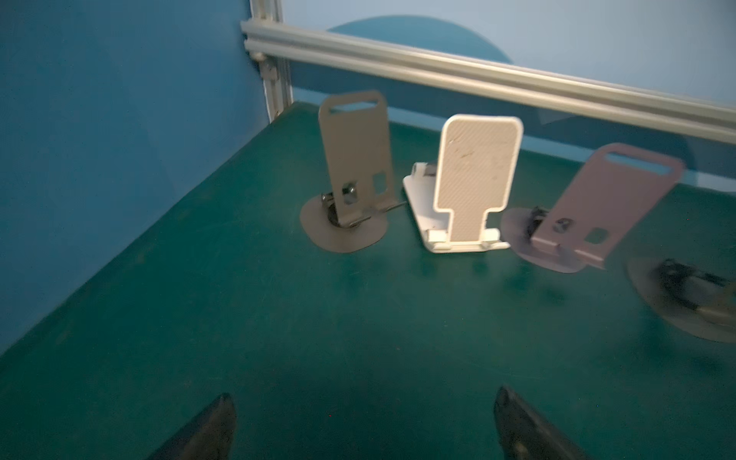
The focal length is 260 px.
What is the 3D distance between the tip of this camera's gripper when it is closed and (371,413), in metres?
0.067

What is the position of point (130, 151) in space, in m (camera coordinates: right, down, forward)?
(-0.204, -0.086, 0.227)

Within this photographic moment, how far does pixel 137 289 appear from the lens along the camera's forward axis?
186mm

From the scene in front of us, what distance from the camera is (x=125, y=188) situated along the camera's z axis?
0.225 metres

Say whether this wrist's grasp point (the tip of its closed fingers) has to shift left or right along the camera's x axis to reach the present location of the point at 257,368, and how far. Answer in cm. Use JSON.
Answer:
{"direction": "left", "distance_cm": 6.5}

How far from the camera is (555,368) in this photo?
0.586 feet

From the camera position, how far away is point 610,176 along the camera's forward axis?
0.182 metres

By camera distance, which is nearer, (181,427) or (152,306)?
(181,427)

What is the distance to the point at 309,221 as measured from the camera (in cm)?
24.6

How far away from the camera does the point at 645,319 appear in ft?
0.695

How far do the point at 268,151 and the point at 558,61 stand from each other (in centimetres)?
37.8

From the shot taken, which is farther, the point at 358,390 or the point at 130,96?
the point at 130,96

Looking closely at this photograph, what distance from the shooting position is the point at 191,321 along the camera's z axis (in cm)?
17.5

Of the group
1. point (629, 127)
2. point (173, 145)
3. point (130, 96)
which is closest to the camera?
point (130, 96)

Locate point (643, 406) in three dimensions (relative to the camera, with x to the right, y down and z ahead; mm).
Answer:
(185, 91, 168)

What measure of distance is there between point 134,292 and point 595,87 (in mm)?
488

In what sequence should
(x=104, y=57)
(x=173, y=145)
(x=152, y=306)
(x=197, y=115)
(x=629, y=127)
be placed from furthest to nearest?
(x=629, y=127) > (x=197, y=115) > (x=173, y=145) > (x=104, y=57) > (x=152, y=306)

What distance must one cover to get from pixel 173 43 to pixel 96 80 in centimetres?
9.2

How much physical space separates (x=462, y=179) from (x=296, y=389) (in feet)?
0.602

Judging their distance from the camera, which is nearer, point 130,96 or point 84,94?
point 84,94

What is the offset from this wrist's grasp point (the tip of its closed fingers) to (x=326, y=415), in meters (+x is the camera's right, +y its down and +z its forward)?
(-0.020, 0.034, 0.054)

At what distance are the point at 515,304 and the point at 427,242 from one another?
0.084 m

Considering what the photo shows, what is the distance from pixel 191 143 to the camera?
0.944 ft

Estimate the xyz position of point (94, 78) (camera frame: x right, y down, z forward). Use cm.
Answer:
(-20.4, -12.7, 19.7)

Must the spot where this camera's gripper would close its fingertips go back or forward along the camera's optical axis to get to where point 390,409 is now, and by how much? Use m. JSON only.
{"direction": "forward", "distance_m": 0.059}

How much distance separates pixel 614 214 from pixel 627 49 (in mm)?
254

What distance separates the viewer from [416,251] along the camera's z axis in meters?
0.235
